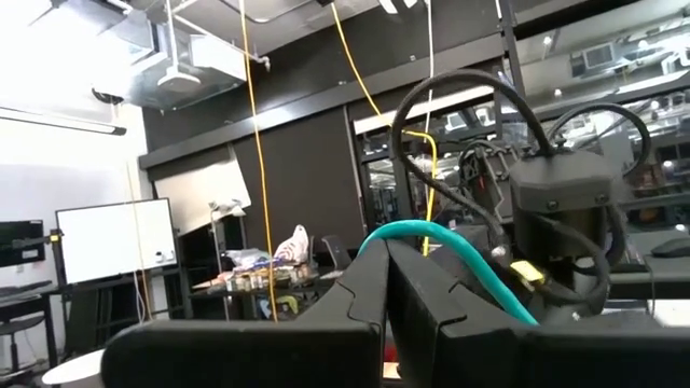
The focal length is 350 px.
How far does the spot at (256, 272) sit from the spot at (66, 155) (feet)?
=> 9.7 feet
What is the depth value of the spot at (653, 210) (feet)?
=> 9.9 feet
how much farther is the spot at (665, 25) compared to the spot at (256, 272)
Answer in feet.
=> 2.0 feet
Does the spot at (546, 111) sit beyond the 5 feet mark from the camera?
=> Yep
What distance separates the spot at (223, 88) from the spot at (630, 55) (feet)?
=> 12.9 feet
Compute the depth of the spot at (66, 155) in camera coordinates. Answer in feet.
=> 12.3 feet
So how far away from us is the spot at (223, 88) in this picture (feet)?
=> 12.5 feet
